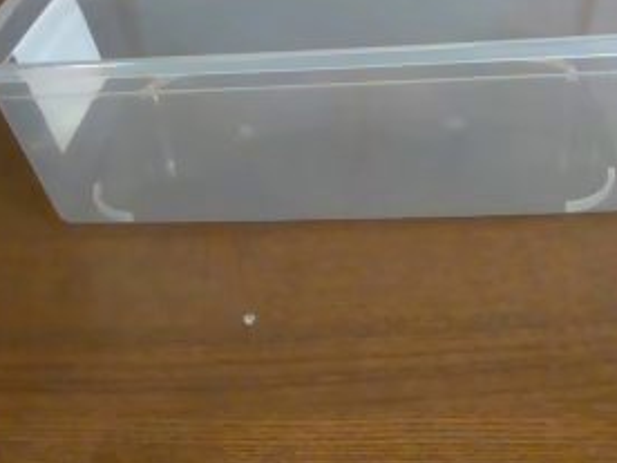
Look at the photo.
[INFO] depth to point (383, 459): 26.4 centimetres.
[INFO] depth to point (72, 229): 38.0 centimetres.
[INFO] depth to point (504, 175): 33.1 centimetres.
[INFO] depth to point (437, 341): 30.0 centimetres.
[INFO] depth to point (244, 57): 30.0 centimetres.
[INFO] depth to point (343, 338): 30.6 centimetres.
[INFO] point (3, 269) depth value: 36.4 centimetres.
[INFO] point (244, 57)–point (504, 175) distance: 12.9 centimetres.
